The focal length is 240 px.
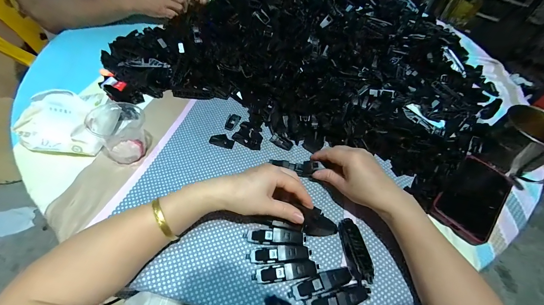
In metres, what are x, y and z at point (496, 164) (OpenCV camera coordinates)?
(0.382, 0.020, 0.403)

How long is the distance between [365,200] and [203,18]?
48.4cm

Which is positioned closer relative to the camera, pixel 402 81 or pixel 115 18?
pixel 402 81

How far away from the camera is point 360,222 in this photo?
33.8 cm

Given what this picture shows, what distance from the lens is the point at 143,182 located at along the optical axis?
0.355 meters

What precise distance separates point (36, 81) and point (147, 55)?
9.65 inches

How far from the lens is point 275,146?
41.3 centimetres

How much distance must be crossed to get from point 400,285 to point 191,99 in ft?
1.512

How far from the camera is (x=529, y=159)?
381 millimetres

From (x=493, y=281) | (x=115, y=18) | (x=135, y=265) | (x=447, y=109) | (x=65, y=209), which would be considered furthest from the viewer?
(x=493, y=281)

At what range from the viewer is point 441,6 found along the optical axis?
2.095 meters

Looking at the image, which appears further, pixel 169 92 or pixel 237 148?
pixel 169 92

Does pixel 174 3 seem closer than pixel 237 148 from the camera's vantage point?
No

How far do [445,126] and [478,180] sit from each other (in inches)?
4.47

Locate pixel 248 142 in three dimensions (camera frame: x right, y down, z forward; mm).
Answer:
(-42, -18, 415)

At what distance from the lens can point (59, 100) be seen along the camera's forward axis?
0.377 metres

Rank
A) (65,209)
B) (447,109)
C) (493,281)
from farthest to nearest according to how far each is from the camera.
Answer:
(493,281), (447,109), (65,209)

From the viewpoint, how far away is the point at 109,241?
0.250 meters

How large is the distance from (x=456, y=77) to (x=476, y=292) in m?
0.457

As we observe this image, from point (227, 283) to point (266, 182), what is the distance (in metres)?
0.129

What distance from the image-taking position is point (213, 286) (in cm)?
27.6

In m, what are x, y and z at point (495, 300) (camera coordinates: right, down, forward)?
(0.239, 0.158, 0.253)

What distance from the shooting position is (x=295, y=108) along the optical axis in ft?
1.439
